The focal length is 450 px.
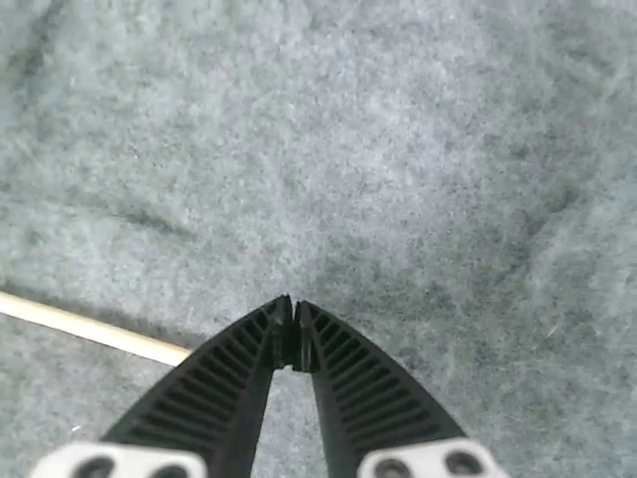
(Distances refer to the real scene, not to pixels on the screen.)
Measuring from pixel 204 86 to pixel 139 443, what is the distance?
0.105 meters

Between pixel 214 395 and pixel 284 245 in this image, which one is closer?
pixel 214 395

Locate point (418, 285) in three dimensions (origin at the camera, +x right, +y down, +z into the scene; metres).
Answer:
(0.029, 0.015, 0.142)

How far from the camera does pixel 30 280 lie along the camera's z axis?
13.9cm

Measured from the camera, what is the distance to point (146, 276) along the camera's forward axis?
14.0 cm

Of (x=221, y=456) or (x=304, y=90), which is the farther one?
(x=304, y=90)

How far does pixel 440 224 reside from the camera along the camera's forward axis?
0.469ft

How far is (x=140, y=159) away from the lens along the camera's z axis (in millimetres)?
140

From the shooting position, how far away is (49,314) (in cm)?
13.9

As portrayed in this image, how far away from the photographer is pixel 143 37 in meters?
0.140

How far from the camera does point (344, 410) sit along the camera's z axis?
8.7 centimetres

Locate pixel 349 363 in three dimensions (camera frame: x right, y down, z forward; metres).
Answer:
(0.005, 0.028, 0.101)

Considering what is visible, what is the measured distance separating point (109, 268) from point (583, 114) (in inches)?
6.15

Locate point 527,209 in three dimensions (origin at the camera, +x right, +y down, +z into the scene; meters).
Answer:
(0.063, -0.009, 0.143)

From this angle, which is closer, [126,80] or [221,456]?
[221,456]

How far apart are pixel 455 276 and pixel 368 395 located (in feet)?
0.212

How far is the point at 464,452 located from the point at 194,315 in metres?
0.093

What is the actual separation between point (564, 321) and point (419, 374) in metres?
0.049

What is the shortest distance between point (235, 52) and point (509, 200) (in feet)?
0.322

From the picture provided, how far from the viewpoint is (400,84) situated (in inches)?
5.61

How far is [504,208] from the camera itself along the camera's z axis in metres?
0.143
